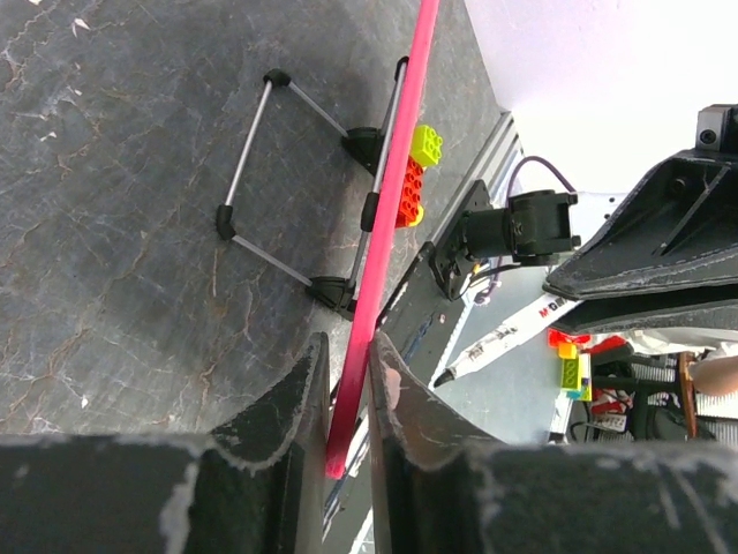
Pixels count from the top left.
Given point 577,177 and point 83,383, the farther one from the lens is point 577,177.
Given point 574,291 and point 1,191, the farther one from the lens is point 1,191.
Given point 476,241 and point 634,419, the farther one from the lens is point 634,419.
The depth of point 469,163 is 72 centimetres.
